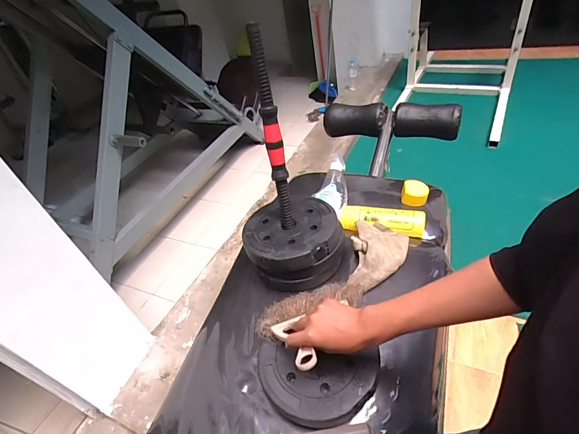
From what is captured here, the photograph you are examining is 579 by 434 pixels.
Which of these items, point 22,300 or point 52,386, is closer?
point 22,300

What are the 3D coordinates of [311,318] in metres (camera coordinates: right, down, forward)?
(0.030, 0.137, 0.474)

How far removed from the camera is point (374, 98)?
2.43 meters

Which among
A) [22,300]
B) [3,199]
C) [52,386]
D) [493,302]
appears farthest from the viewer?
[52,386]

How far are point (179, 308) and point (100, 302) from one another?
0.36m

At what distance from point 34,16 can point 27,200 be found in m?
1.36

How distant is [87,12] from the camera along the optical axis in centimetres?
152.1

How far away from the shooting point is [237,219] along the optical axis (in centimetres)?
232.4

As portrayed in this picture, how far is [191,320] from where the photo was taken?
4.555ft

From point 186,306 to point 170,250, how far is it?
31.48 inches

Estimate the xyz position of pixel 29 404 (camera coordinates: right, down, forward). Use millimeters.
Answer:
(-768, 554, 1037)

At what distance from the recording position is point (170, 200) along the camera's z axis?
2.27 m

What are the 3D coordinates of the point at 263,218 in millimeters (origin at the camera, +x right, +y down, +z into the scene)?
(-53, 4, 720)

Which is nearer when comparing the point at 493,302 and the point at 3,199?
the point at 493,302

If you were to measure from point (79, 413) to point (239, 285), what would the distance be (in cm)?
86.8

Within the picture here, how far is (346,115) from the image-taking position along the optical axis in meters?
1.30

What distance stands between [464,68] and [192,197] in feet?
6.81

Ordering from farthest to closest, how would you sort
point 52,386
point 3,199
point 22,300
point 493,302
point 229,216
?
point 229,216 → point 52,386 → point 22,300 → point 3,199 → point 493,302

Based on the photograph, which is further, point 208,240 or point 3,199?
point 208,240

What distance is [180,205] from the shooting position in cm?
229.6

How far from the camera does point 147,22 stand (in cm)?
232.0

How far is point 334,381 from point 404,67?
242.5 cm

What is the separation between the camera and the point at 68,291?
1018mm
